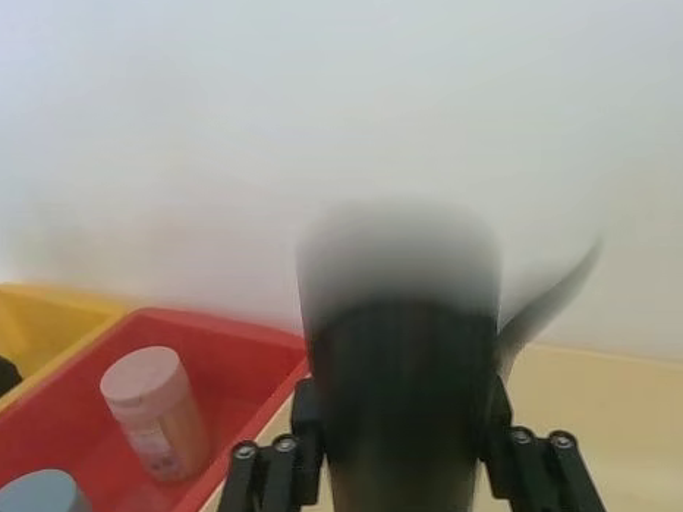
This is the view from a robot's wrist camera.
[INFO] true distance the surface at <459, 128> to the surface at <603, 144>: 0.072 m
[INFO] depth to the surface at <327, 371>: 0.138 m
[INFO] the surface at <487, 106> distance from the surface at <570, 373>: 0.163 m
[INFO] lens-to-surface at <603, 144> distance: 0.274 m
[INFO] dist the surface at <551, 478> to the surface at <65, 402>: 0.367 m
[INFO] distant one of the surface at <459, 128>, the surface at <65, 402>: The surface at <65, 402>
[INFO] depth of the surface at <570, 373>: 0.331 m
